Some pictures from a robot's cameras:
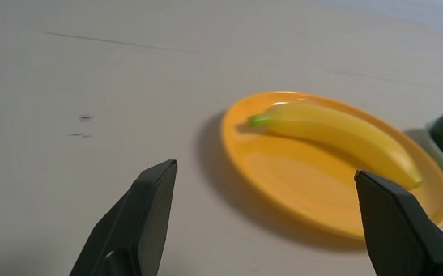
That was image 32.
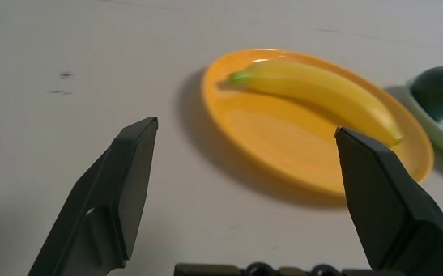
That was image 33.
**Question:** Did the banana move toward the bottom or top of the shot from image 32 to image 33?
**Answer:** Top.

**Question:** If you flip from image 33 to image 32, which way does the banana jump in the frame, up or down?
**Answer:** Down.

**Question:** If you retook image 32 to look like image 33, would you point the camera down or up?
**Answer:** Down.

